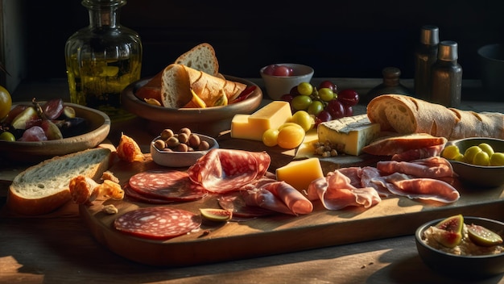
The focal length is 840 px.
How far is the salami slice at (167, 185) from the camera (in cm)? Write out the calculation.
Edges: (127, 183), (206, 190)
Real span ≈ 23.4 cm
Span in the image = √((206 - 127)² + (190 - 183)²) = 79 px
Distance from the camera = focal length · real span / span in the image = 840 · 23.4 / 79 = 248.8 cm
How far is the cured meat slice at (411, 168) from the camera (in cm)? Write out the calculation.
Edges: (378, 171), (451, 166)
Real span ≈ 22.2 cm
Span in the image = √((451 - 378)² + (171 - 166)²) = 73 px
Distance from the camera = focal length · real span / span in the image = 840 · 22.2 / 73 = 255.5 cm
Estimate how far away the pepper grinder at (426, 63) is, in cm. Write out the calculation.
Edges: (431, 25), (419, 98)
Real span ≈ 30.6 cm
Span in the image = √((431 - 419)² + (98 - 25)²) = 74 px
Distance from the camera = focal length · real span / span in the image = 840 · 30.6 / 74 = 347.4 cm
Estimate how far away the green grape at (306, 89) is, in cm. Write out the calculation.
Edges: (297, 88), (313, 88)
Real span ≈ 6.4 cm
Span in the image = 313 - 297 = 16 px
Distance from the camera = focal length · real span / span in the image = 840 · 6.4 / 16 = 336.0 cm
